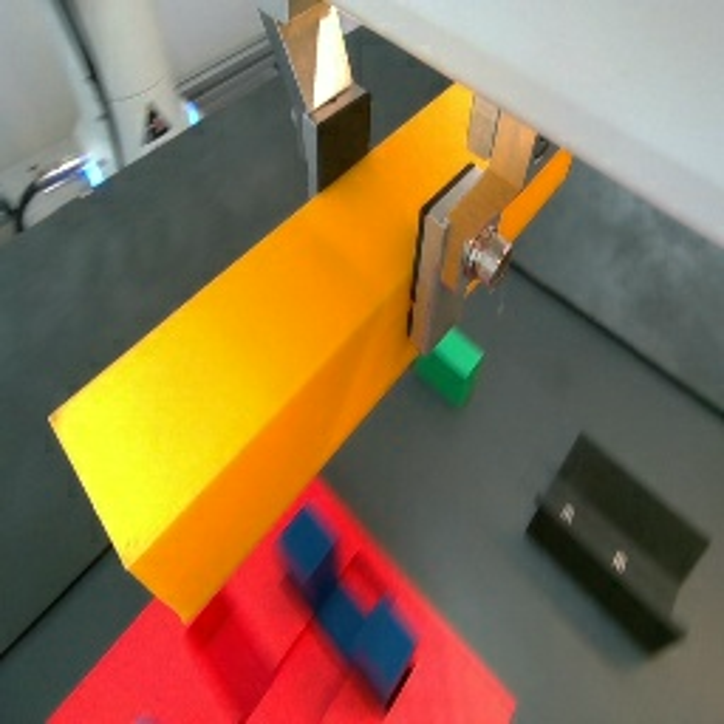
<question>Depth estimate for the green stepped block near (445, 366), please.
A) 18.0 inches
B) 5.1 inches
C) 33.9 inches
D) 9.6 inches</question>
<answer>A</answer>
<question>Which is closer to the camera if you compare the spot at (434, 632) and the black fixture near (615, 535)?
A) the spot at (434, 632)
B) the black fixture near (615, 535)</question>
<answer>A</answer>
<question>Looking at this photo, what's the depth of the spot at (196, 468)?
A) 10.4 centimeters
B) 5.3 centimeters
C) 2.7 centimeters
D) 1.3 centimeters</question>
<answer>A</answer>
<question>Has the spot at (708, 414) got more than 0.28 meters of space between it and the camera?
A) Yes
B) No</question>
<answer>A</answer>
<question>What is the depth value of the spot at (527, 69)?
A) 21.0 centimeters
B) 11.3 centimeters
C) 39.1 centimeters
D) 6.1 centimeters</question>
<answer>D</answer>
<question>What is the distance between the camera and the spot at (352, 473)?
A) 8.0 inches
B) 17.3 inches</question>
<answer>B</answer>
